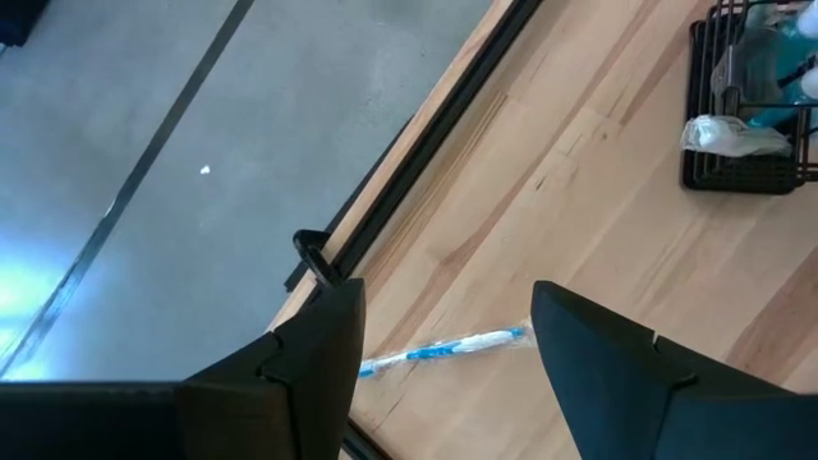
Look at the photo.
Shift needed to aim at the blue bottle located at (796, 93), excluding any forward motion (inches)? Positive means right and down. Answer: [+9.8, -2.0]
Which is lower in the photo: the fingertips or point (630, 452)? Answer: point (630, 452)
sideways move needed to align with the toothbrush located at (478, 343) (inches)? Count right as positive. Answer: +2.1
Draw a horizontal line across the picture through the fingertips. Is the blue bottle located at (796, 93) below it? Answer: no
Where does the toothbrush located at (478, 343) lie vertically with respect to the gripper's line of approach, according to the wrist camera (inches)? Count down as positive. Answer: +7.2
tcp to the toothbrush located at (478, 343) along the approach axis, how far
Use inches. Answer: 9.7
